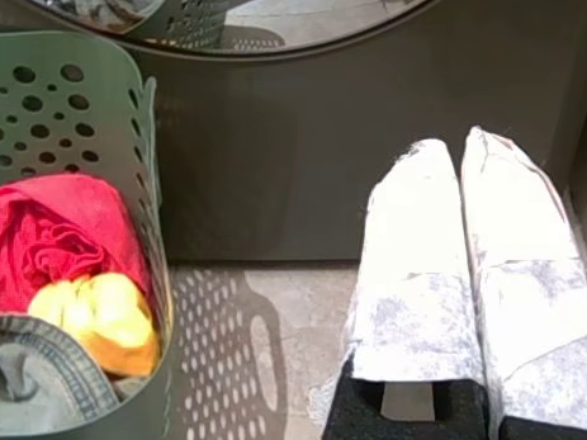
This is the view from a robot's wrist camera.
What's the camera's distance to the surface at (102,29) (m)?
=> 0.669 m
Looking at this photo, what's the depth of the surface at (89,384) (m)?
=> 0.613 m
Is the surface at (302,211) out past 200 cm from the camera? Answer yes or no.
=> no
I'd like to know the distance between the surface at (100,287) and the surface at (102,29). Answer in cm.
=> 21.8 cm
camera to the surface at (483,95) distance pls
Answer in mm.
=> 715 mm
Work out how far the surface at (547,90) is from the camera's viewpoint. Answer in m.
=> 0.713 m
